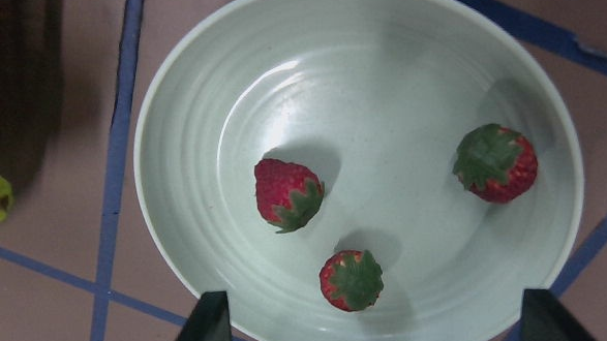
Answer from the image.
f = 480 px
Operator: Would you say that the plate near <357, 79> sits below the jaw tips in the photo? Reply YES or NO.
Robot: NO.
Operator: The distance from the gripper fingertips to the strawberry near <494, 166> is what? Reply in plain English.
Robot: The separation between the fingertips and the strawberry near <494, 166> measures 7.1 centimetres.
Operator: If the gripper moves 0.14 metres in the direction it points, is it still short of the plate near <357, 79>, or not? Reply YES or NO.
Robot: NO
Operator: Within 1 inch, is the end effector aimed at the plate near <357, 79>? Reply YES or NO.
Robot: NO
